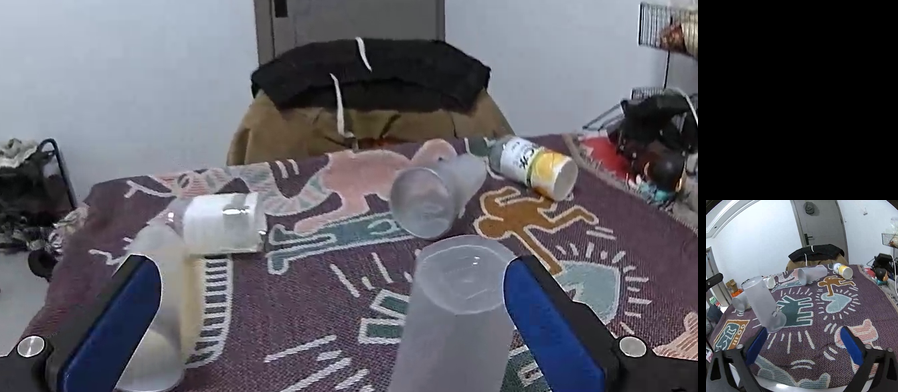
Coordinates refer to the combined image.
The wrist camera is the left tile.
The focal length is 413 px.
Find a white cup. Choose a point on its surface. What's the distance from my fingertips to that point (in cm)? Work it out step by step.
Where the fingertips would meet: at (328, 243), depth ≈ 13.1 cm
White cup: at (422, 204), depth ≈ 46.2 cm
Ahead = object depth − fingertip depth = 46.2 − 13.1 = 33.1 cm
Right of the fingertips ≈ 10.8 cm
Down from the fingertips ≈ 4.2 cm
Straight-line distance = √(ahead² + right² + down²) = √(33.1² + 10.8² + 4.2²) = 35.1 cm
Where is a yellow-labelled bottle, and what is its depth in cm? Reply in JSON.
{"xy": [534, 168], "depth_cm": 52.1}
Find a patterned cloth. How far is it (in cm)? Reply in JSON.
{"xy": [627, 262], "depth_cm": 36.9}
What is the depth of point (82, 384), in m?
0.061
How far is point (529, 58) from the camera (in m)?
1.323
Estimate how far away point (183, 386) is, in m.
0.276
